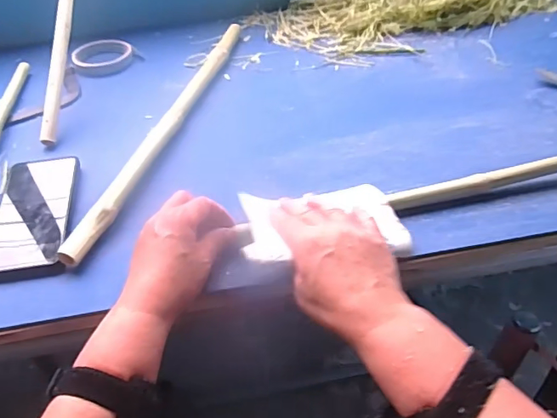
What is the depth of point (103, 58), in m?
0.740
